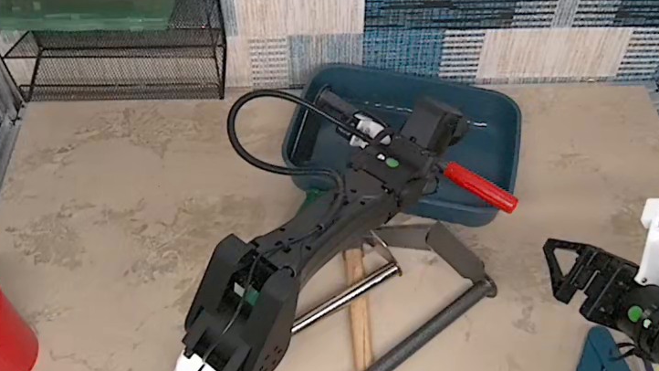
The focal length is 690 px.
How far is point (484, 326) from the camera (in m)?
0.954
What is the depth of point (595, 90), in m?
1.267
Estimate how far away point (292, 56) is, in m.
1.218
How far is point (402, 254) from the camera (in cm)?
102.7
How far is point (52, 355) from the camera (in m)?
0.931
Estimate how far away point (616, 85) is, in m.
1.276
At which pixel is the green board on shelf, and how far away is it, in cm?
(19, 6), 101.2 cm
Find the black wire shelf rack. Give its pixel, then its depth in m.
(173, 63), 1.216 m
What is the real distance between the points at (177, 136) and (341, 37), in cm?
32.8
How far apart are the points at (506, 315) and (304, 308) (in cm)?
28.2
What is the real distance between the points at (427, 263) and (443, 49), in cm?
40.4
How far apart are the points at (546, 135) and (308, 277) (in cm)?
66.8
